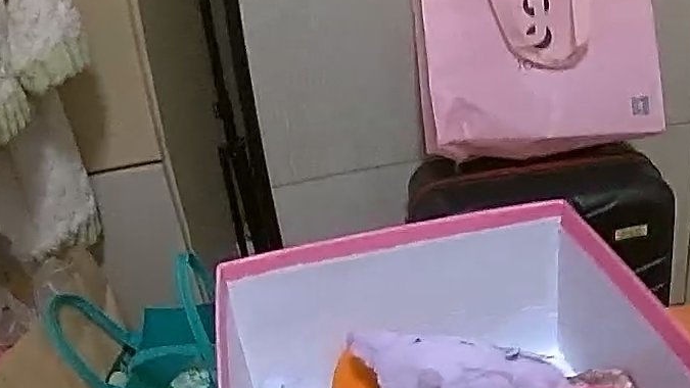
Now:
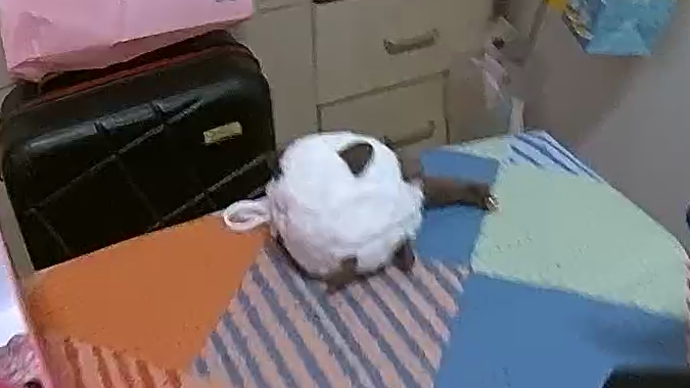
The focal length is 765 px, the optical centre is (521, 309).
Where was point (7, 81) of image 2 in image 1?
[418, 156]
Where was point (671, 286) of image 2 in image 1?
out of view
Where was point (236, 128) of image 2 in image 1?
[643, 230]
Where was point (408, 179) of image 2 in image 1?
out of view
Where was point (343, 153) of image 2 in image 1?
out of view
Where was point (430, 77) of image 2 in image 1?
out of view
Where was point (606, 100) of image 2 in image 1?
out of view
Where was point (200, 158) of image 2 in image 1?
hidden
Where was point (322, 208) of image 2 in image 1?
out of view
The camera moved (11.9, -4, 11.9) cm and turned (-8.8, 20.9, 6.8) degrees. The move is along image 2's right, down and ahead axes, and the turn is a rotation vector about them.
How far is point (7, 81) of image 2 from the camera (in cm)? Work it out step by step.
In image 1: (418, 156)
Lens distortion: too large to triangulate
Depth ≈ 82.7 cm
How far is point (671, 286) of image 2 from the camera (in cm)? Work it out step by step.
In image 1: out of view, so can't triangulate
Depth ≈ 43.8 cm
